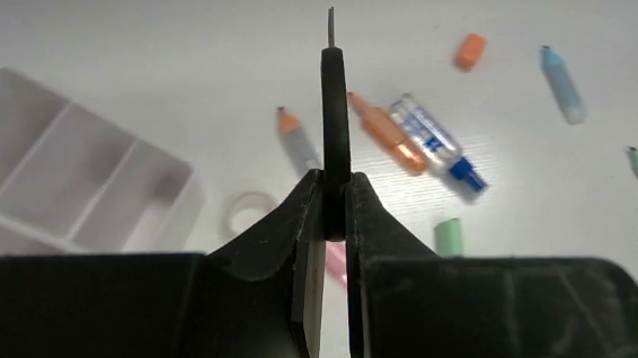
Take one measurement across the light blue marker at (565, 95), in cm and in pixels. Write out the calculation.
True span ~ 10.6 cm
Edges: (543, 47), (579, 123)
Span in pixels = sqrt((579 - 543)**2 + (123 - 47)**2) = 84 px
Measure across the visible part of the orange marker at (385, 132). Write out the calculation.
True span ~ 3.1 cm
Edges: (374, 142), (396, 123)
Span in pixels = sqrt((396 - 374)**2 + (142 - 123)**2) = 29 px
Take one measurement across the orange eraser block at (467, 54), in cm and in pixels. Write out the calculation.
True span ~ 4.6 cm
Edges: (461, 68), (477, 35)
Span in pixels = sqrt((477 - 461)**2 + (68 - 35)**2) = 37 px
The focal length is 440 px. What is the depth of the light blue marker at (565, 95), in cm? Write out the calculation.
Distance from the camera = focal length * true span / span in pixels = 440 * 10.6 / 84 = 55.5 cm
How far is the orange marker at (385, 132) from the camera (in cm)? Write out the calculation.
Distance from the camera = focal length * true span / span in pixels = 440 * 3.1 / 29 = 47.0 cm
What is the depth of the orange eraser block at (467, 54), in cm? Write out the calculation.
Distance from the camera = focal length * true span / span in pixels = 440 * 4.6 / 37 = 54.7 cm
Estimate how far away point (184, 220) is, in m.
0.383
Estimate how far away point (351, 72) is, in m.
0.504
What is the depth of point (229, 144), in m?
0.452
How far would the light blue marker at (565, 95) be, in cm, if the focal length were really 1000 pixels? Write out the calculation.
Distance from the camera = focal length * true span / span in pixels = 1000 * 10.6 / 84 = 126.2 cm
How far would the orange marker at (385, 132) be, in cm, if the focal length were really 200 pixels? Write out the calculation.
Distance from the camera = focal length * true span / span in pixels = 200 * 3.1 / 29 = 21.4 cm
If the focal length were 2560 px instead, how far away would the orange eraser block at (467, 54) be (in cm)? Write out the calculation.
Distance from the camera = focal length * true span / span in pixels = 2560 * 4.6 / 37 = 318.3 cm
